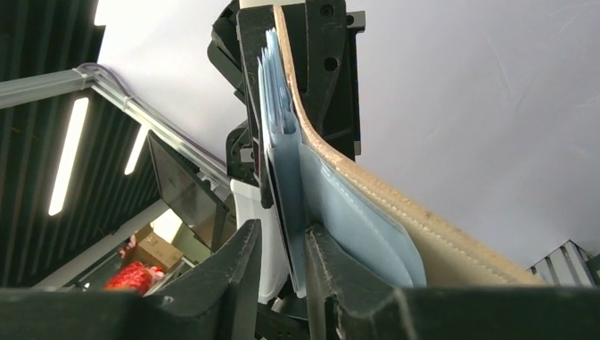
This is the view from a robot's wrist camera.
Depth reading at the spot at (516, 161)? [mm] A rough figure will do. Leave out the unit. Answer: 617
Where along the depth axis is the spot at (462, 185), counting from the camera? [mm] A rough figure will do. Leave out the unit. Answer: 661
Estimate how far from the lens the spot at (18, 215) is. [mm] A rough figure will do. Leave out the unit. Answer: 2822
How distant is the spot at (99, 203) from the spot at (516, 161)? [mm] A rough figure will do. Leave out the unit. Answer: 4057
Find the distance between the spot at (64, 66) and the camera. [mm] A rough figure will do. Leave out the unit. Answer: 2376
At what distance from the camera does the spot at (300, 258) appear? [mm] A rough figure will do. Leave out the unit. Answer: 151
